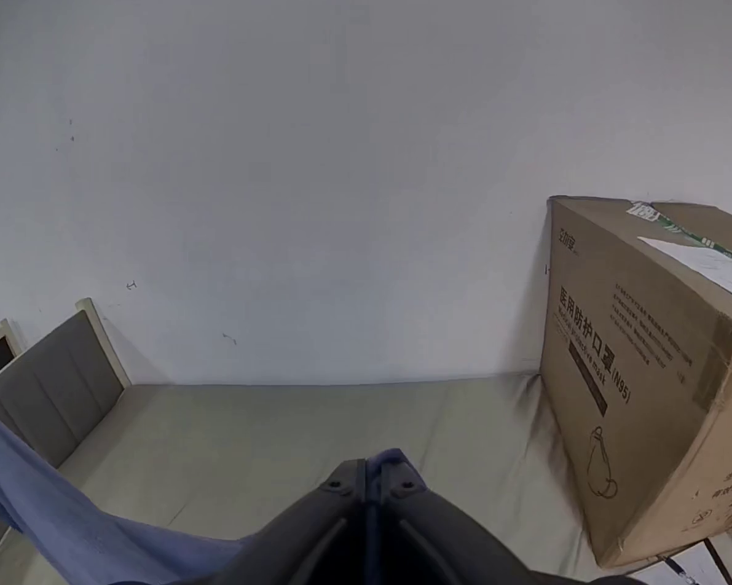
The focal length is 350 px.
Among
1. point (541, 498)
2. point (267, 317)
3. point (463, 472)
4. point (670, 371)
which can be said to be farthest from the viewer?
point (267, 317)

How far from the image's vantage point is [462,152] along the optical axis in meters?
0.738

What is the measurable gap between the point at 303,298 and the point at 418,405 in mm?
421

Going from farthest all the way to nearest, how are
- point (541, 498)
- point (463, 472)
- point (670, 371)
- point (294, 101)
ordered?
point (294, 101), point (463, 472), point (541, 498), point (670, 371)

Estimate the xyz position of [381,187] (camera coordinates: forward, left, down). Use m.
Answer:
(0.798, -0.035, -0.247)

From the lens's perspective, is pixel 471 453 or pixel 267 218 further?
pixel 267 218

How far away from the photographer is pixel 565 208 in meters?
0.668

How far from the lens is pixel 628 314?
0.426 meters

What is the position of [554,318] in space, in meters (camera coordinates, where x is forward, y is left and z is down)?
(0.791, -0.471, 0.059)

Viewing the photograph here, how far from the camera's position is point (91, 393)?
97.9cm

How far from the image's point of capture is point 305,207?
839 millimetres

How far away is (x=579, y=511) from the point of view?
50.3 centimetres

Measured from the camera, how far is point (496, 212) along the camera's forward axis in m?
0.782

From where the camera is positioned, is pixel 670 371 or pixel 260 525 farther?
pixel 260 525

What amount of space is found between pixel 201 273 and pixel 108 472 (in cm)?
65.7

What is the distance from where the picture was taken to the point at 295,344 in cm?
100.2

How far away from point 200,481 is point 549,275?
3.330ft

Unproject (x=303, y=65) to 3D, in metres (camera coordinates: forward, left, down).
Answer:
(0.695, 0.142, -0.525)

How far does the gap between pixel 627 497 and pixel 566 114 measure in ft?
2.544

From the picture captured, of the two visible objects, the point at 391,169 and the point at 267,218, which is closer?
the point at 391,169

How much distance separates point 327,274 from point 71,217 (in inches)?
37.53

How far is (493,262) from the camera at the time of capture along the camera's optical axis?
0.832 meters

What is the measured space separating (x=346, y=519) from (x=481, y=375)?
962mm
